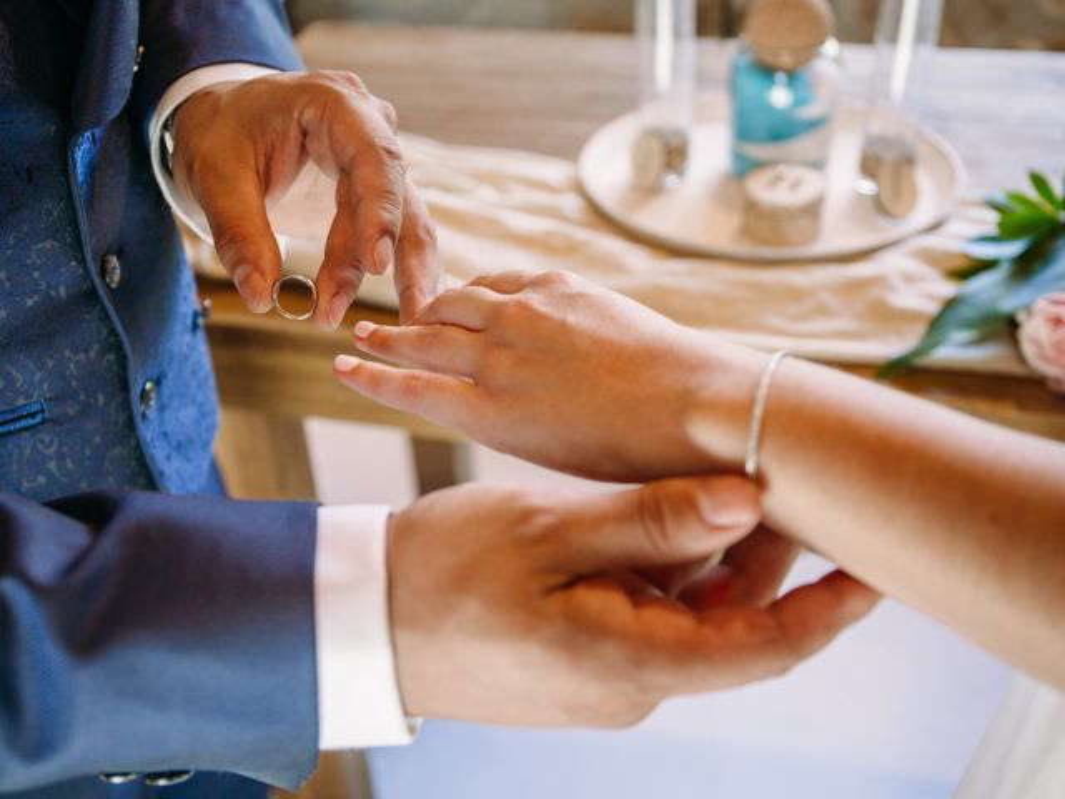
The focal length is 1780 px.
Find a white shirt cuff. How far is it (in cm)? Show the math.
Pixel: (355, 633)
Opposite edges: (346, 506), (363, 748)
Apparent size = √((363 − 346)² + (748 − 506)²) = 243 px
True size ≈ 9.2 cm
Depth = focal length × true size / apparent size = 1780 × 9.2 / 243 = 67.4 cm
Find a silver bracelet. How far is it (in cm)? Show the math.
Pixel: (761, 415)
Opposite edges: (747, 476), (774, 353)
Apparent size = √((774 − 747)² + (476 − 353)²) = 126 px
True size ≈ 4.8 cm
Depth = focal length × true size / apparent size = 1780 × 4.8 / 126 = 67.8 cm
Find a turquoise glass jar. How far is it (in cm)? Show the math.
Pixel: (782, 110)
Opposite edges: (733, 172), (836, 45)
Apparent size = √((836 − 733)² + (172 − 45)²) = 164 px
True size ≈ 10.4 cm
Depth = focal length × true size / apparent size = 1780 × 10.4 / 164 = 112.9 cm
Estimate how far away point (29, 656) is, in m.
0.635
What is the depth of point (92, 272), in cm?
76.6
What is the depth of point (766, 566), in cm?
70.5
